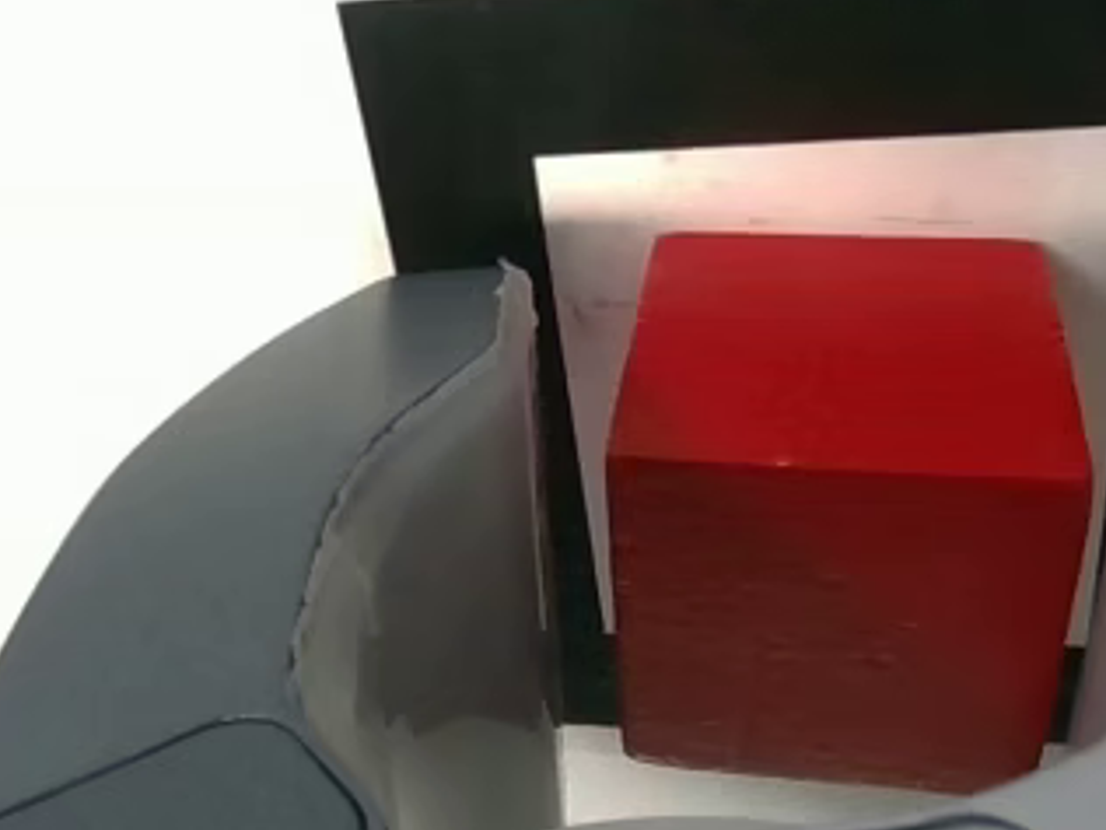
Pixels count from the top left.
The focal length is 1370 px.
The physical width of the red cube comes out to 39 mm.
The distance from the camera to the red cube is 114 mm.
